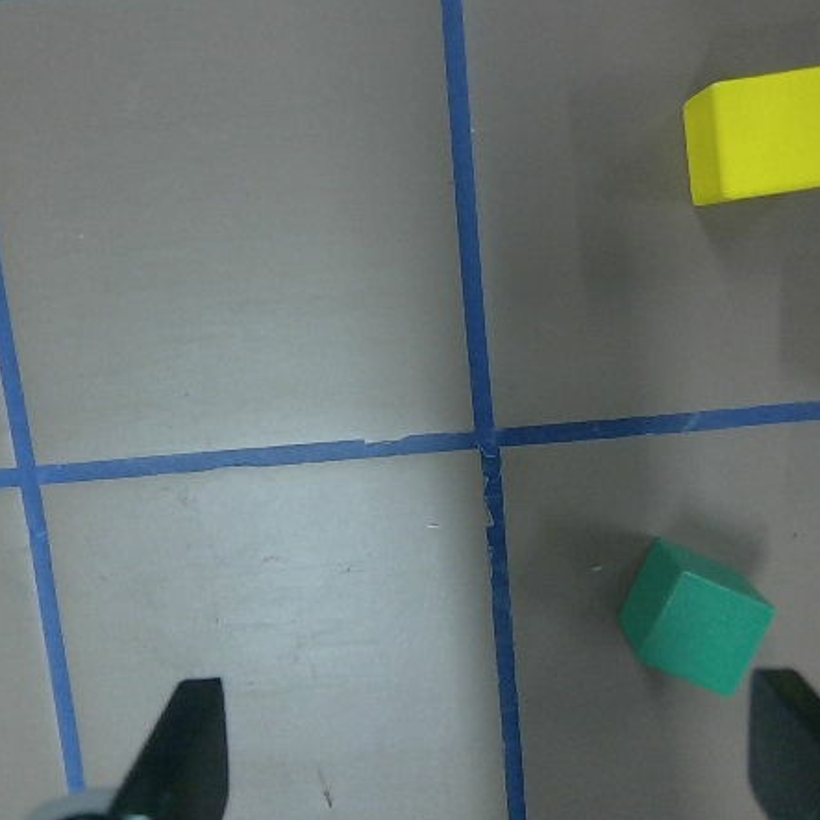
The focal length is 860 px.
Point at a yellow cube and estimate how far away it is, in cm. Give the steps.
Position in the image: (761, 139)
Edges: (752, 78), (770, 193)
Span in pixels = √((770 − 752)² + (193 − 78)²) = 116 px
True span ≈ 4.9 cm
Distance = focal length × true span ÷ span in pixels = 860 × 4.9 ÷ 116 = 36.3 cm
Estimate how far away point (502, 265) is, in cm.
42.4
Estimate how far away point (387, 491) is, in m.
0.443
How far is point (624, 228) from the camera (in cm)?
42.0
